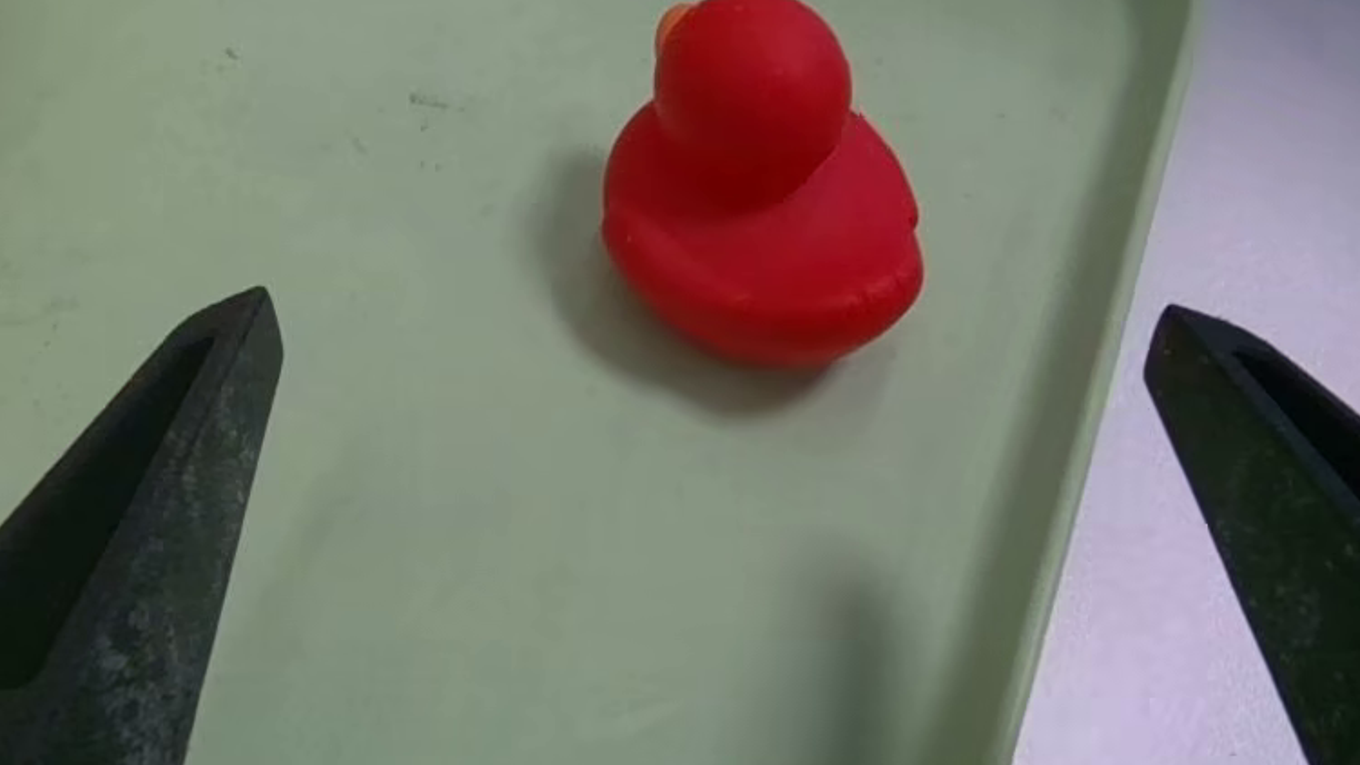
How wide is the glossy red rubber duck at (x=760, y=189) where the fingers would close on it, in inches? -> 1.7in
